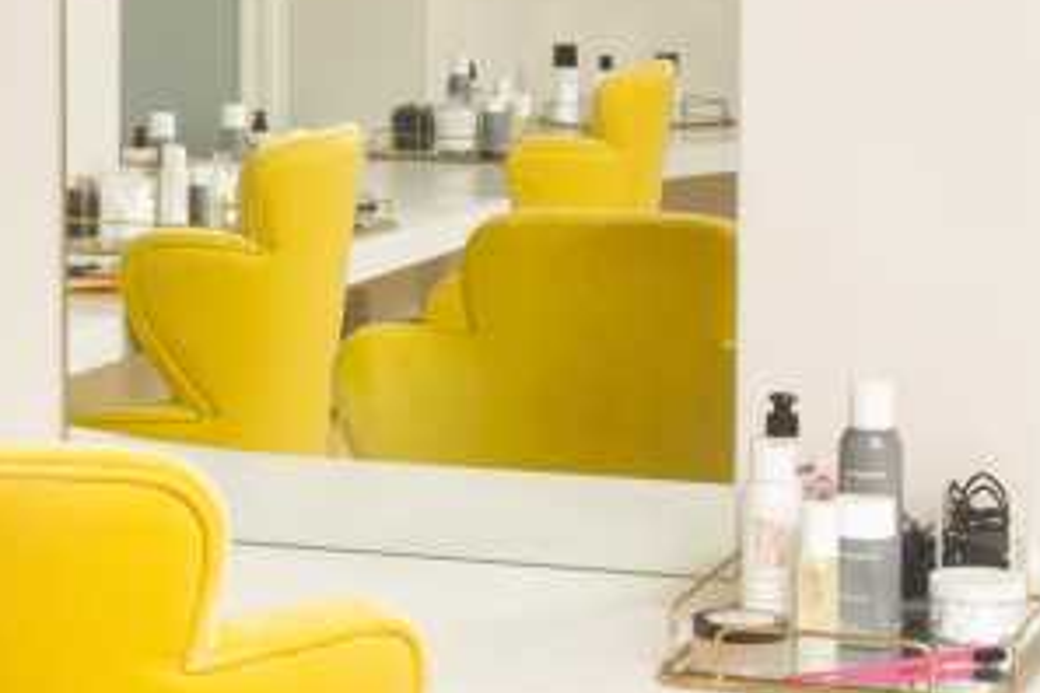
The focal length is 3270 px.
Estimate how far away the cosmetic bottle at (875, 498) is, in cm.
259.2
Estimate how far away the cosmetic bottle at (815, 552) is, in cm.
260.0
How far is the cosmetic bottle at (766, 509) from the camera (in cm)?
268.8
